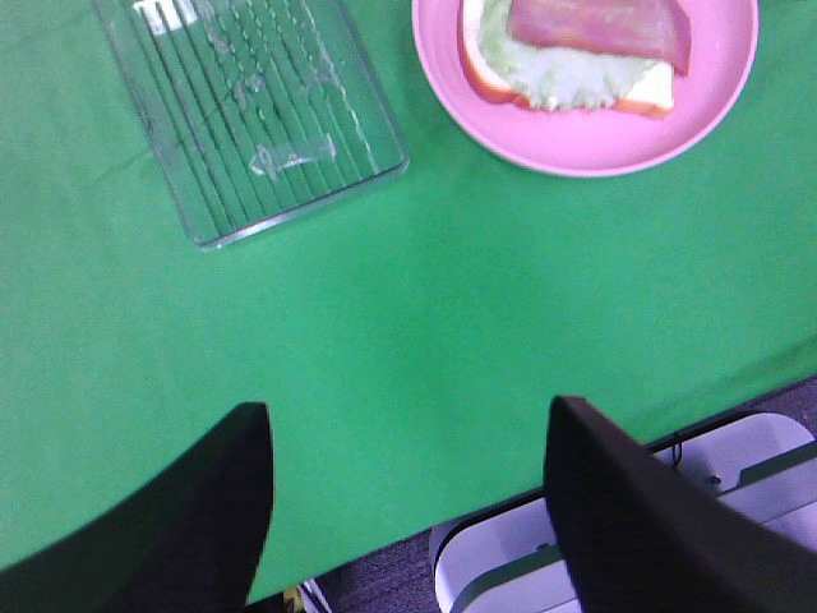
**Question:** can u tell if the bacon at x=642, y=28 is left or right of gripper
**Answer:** Right.

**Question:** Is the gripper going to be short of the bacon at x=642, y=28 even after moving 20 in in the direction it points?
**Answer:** No.

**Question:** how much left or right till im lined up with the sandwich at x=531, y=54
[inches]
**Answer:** 3.2 in right.

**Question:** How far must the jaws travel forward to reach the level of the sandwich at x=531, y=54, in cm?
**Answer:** Around 31.0 cm.

